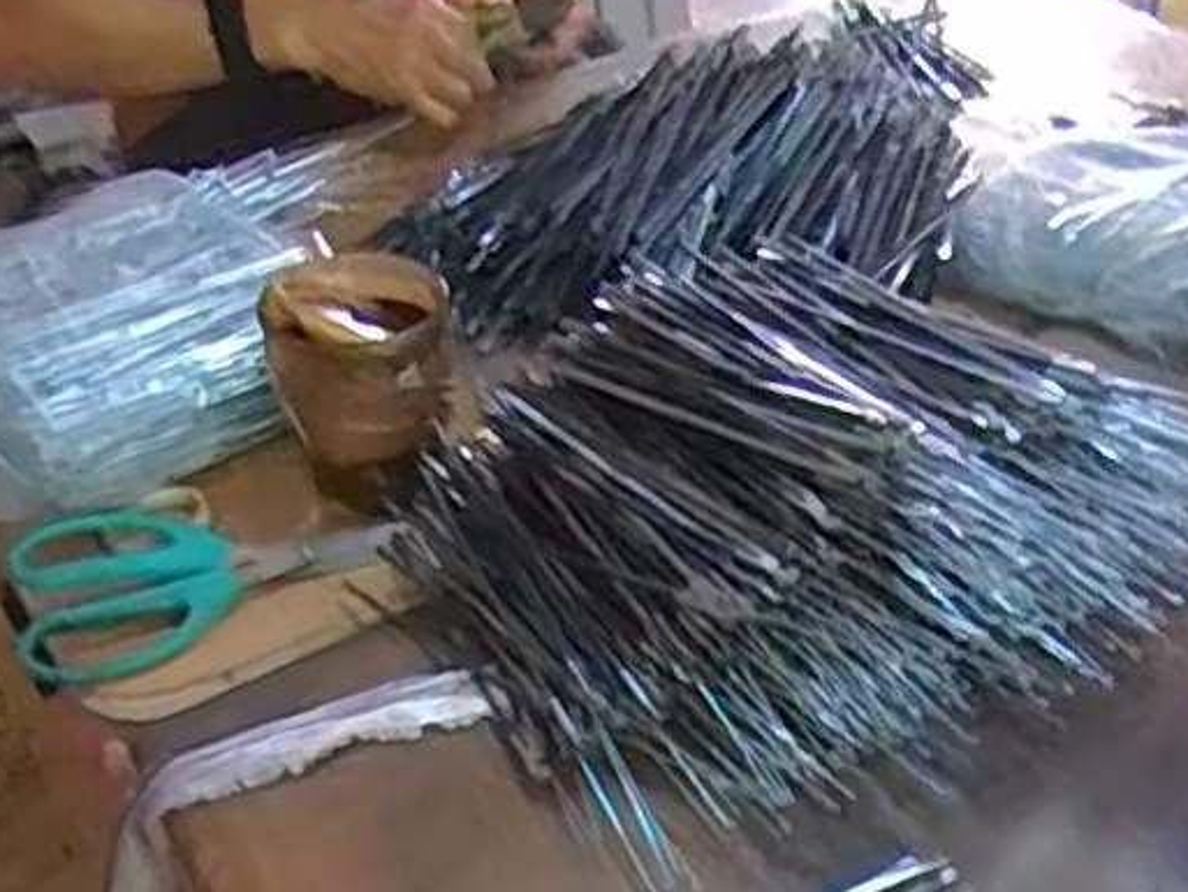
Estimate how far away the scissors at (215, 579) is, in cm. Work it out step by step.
Edges: (12, 590), (392, 531)
Physical span parallel to the image plane ≈ 18.0 cm
Apparent span = sqrt((392 - 12)^2 + (590 - 531)^2) = 385 px
Focal length ≈ 1460 px
Depth = focal length * physical span / apparent span = 1460 * 18.0 / 385 = 68.3 cm
